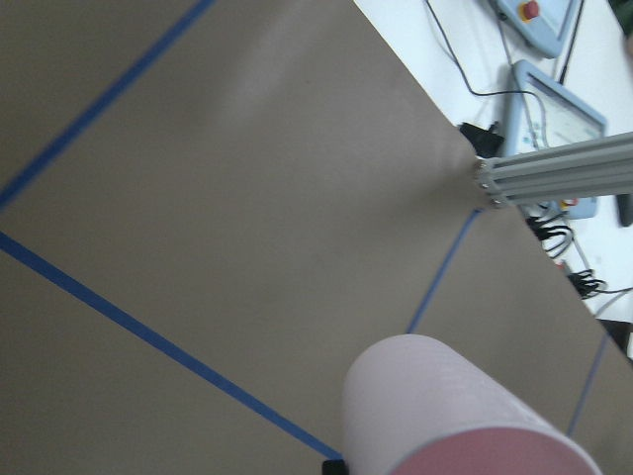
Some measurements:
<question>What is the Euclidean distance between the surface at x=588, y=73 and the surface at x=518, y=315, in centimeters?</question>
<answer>76.7 cm</answer>
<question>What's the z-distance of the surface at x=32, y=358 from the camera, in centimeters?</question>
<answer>34.7 cm</answer>
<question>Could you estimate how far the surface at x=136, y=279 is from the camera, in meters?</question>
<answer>0.399 m</answer>
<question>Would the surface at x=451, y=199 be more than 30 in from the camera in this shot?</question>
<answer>Nope</answer>
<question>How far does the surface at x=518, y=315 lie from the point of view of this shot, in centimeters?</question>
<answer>66.7 cm</answer>
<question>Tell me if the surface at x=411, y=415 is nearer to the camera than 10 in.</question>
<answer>Yep</answer>
